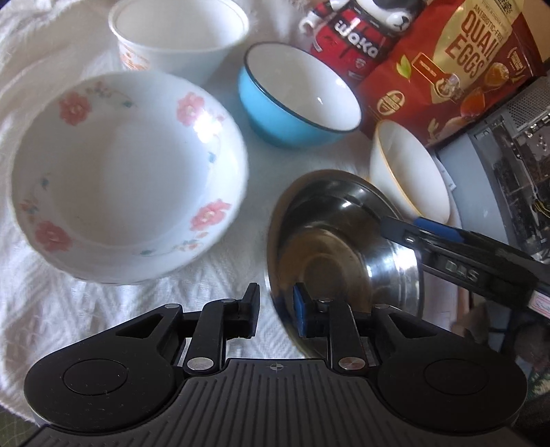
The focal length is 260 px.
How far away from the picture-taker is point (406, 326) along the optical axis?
0.078 meters

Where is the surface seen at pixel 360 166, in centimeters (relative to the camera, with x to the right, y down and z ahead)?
(11.6, -8.3, 33.2)

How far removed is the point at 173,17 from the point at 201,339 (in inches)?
13.83

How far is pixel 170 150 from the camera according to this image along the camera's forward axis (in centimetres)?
20.2

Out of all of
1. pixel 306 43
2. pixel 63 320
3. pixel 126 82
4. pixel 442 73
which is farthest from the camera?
pixel 306 43

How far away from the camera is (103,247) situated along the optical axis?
14.9 cm

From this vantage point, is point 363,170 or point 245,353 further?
point 363,170

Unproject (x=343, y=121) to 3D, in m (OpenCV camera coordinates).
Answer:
(0.075, -0.116, 0.259)

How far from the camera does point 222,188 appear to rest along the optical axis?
0.630 ft

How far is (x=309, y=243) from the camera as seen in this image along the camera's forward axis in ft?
0.788

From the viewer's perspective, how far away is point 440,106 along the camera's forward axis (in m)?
0.287

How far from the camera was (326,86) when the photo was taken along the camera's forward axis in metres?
0.274

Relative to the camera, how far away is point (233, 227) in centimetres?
21.0

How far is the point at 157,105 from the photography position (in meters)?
0.199

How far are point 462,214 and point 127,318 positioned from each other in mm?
495

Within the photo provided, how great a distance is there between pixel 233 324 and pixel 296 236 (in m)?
0.145

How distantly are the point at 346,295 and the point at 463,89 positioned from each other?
1.113ft

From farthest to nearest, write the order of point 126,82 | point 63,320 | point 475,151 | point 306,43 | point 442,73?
point 475,151
point 306,43
point 442,73
point 126,82
point 63,320

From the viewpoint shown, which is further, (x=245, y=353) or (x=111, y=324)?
(x=245, y=353)

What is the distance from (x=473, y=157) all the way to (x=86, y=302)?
581 mm

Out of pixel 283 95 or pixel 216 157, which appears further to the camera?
pixel 283 95

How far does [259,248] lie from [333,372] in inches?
6.33

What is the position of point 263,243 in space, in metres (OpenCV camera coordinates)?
(-0.011, 0.014, 0.218)
